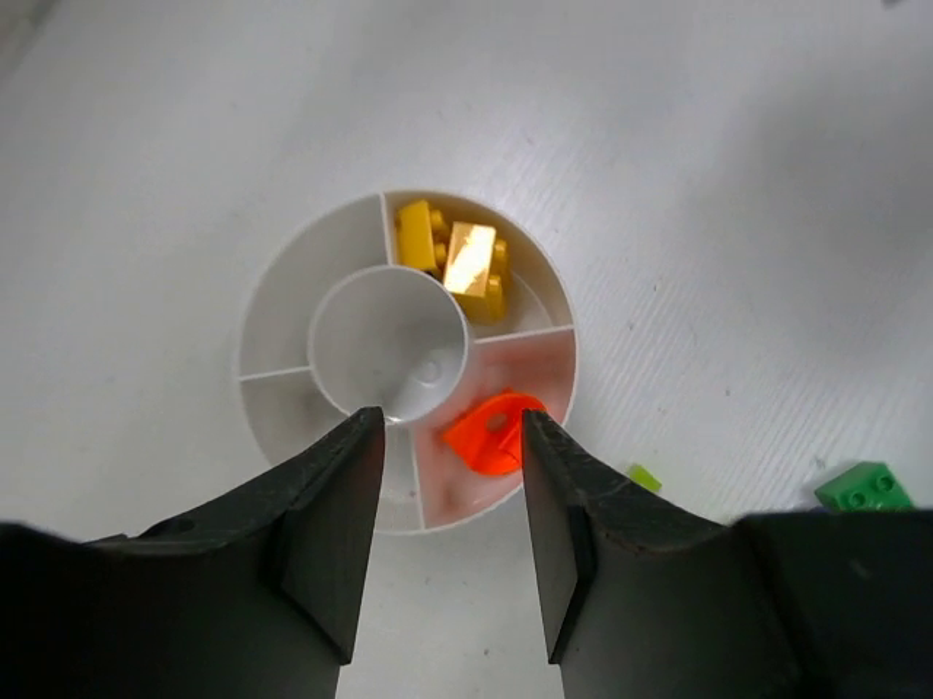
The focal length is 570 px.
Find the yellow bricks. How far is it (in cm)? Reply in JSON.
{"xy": [459, 262], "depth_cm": 24.1}
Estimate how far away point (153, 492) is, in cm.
33.3
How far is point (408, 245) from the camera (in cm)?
24.9
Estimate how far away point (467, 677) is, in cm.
30.2
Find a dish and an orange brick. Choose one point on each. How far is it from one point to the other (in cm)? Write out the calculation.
Dish: pixel (263, 313), depth ≈ 25.3 cm
Orange brick: pixel (493, 434), depth ≈ 27.1 cm
Gap across the image ≈ 11.7 cm
Depth gap = 27.1 - 25.3 = 1.8 cm
Straight-line distance = √(gap across the image² + depth gap²) = √(11.7² + 1.8²) = 11.8 cm
